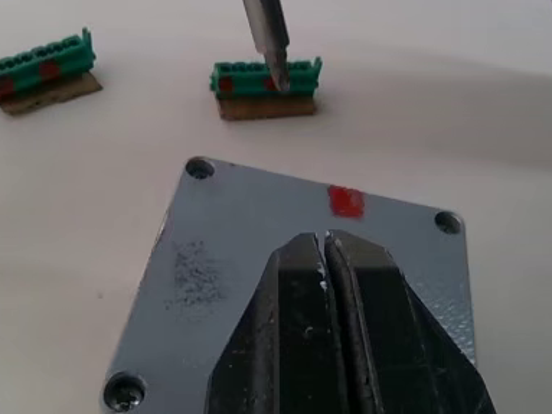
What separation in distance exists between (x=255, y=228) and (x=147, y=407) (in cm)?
4.8

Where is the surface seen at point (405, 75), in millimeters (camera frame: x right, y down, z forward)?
(60, -61, 262)

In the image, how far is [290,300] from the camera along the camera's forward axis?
7.1 cm

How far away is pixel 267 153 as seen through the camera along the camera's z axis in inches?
8.60

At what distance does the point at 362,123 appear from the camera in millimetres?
237

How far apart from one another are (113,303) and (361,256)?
0.334 feet

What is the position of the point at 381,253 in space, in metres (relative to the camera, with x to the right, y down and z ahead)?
(0.015, 0.007, 0.082)

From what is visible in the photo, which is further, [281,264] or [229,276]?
[229,276]

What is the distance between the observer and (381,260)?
0.260ft

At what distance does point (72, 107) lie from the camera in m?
0.217

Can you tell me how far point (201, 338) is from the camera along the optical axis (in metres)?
0.111

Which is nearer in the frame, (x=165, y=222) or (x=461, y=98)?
(x=165, y=222)

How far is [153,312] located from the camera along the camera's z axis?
0.371 feet

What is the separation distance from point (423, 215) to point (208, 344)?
0.219 ft

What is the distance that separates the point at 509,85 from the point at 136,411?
0.238m

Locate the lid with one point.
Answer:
(261, 221)

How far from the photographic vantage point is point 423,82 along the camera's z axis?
0.260 meters
